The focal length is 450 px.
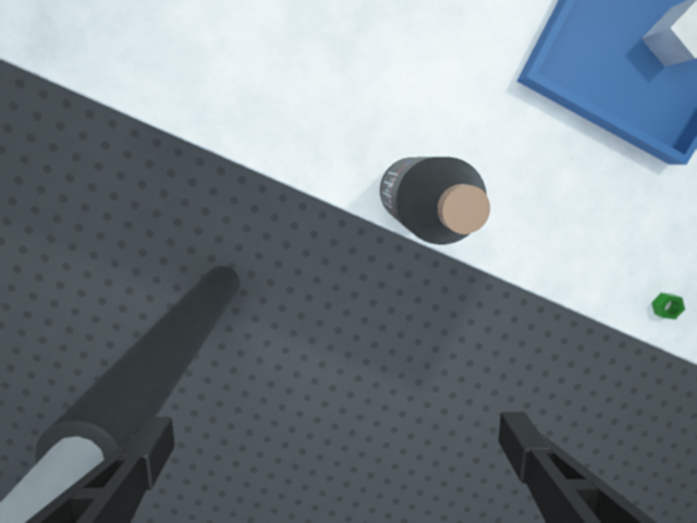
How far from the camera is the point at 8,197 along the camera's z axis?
107.8 cm

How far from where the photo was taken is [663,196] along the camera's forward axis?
1.525ft

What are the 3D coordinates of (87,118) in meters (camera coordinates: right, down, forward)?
(-0.613, -0.337, 1.047)

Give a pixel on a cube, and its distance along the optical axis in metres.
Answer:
(675,34), 0.391 metres

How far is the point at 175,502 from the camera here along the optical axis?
1.294 m

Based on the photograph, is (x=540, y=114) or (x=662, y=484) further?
(x=662, y=484)

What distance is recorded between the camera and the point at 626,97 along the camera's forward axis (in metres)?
0.437

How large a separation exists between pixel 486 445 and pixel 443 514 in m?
0.262

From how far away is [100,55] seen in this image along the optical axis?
0.407m

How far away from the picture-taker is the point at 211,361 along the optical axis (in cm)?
120.1

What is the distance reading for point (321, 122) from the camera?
43.0 centimetres

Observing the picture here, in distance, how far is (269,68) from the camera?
417mm

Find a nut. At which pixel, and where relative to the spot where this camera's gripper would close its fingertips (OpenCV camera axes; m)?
[673,308], offset (0.359, 0.007, 0.369)

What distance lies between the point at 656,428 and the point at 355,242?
3.486 ft

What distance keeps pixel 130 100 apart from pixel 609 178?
0.479m

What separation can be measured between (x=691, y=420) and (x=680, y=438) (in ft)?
0.215

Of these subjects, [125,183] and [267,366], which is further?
[267,366]

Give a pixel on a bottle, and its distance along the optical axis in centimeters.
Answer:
(436, 198), 29.4 centimeters

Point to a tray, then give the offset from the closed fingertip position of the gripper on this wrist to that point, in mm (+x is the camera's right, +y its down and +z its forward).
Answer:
[616, 74], offset (263, -226, 313)

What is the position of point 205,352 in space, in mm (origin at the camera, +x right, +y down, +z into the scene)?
(-384, 244, 1194)
